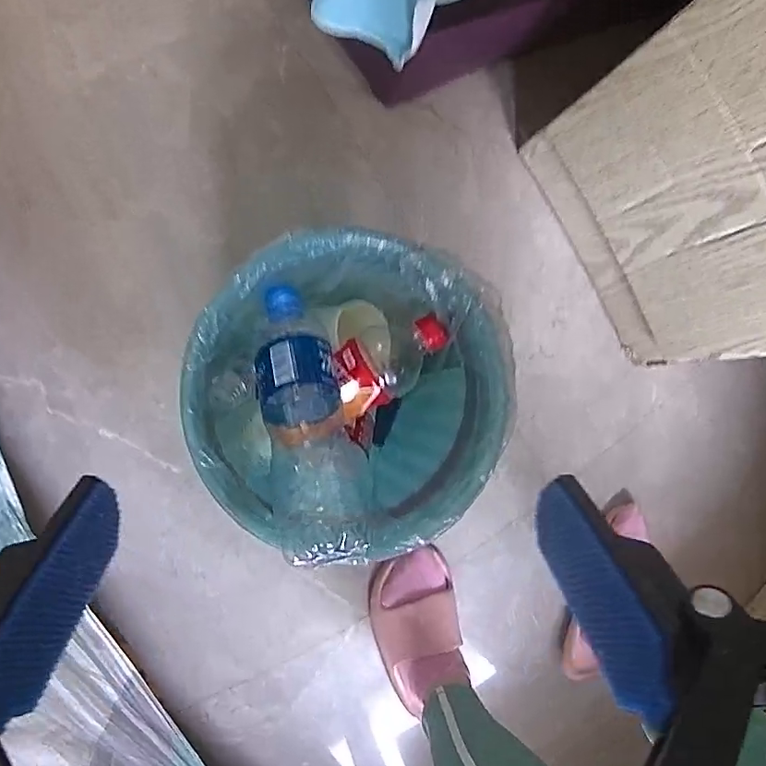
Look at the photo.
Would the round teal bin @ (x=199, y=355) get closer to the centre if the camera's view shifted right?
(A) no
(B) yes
(A) no
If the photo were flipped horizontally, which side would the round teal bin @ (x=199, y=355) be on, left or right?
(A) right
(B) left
(A) right
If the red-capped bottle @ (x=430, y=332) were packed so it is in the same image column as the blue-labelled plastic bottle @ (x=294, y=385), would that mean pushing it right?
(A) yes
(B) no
(B) no
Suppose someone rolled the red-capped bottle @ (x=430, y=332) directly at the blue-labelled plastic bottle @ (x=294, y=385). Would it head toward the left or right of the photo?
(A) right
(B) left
(B) left
